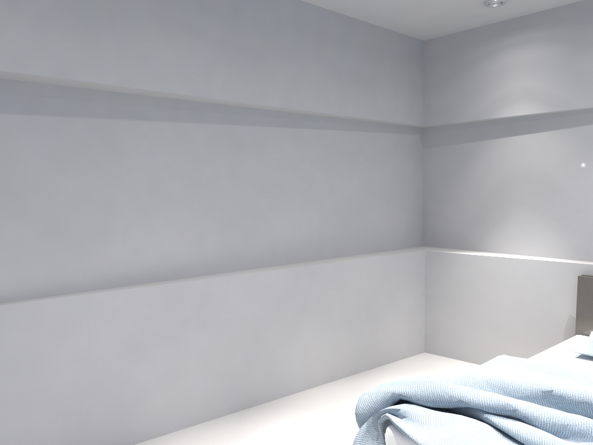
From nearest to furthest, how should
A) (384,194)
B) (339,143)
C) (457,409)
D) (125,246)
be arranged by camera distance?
(457,409) < (125,246) < (339,143) < (384,194)

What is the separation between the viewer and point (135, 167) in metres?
2.96

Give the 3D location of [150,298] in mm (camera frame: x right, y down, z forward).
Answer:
(-838, 438, 2956)

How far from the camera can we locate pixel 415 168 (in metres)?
4.70

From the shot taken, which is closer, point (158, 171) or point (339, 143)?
point (158, 171)

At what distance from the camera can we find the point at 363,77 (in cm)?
404

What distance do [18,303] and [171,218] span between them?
0.95 meters

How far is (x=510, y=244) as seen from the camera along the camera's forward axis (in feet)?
13.7

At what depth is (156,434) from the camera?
3013mm

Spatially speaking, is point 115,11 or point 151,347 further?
point 151,347

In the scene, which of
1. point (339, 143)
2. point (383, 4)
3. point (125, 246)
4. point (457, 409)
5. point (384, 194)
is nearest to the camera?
point (457, 409)

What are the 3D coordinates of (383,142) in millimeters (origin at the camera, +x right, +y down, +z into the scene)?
(739, -685, 4386)

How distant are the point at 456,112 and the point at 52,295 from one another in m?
3.39

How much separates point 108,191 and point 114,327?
752mm

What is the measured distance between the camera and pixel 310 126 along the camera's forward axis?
3.83 m

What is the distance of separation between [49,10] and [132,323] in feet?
5.46

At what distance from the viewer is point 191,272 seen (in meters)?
3.23

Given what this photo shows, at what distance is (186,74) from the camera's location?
2.98 metres

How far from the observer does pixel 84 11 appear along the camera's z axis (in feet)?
8.45

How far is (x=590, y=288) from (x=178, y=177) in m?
2.86

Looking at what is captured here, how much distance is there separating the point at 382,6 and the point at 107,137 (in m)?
2.15

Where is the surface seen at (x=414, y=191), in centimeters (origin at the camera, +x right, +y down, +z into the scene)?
(109, -28, 471)

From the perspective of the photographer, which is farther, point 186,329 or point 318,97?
point 318,97
